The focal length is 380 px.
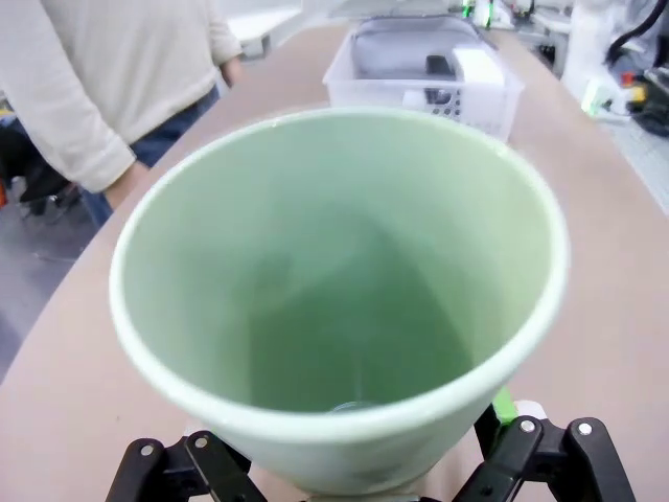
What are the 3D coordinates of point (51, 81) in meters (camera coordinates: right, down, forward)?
(-0.371, -0.241, 0.336)

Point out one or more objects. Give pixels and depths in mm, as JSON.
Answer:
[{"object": "cup", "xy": [345, 292], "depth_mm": 133}]

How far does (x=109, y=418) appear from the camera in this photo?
0.202 meters

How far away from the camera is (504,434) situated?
0.091 metres

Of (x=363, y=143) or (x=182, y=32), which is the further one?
(x=182, y=32)

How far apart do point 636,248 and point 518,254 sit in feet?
0.965

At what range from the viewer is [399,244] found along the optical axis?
11.5cm

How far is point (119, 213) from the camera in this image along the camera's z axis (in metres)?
0.362

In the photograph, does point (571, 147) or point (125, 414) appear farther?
point (571, 147)

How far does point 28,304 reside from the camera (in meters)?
1.569

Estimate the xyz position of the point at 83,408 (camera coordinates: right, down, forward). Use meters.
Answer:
(-0.180, 0.096, 0.207)

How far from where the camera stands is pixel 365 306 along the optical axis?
13.8 centimetres

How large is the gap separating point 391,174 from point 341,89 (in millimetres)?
303

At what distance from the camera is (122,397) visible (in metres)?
0.213

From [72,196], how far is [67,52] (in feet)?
7.718

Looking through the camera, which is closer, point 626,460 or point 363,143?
point 363,143

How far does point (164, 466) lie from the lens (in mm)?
88

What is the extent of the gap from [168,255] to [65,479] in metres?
0.211
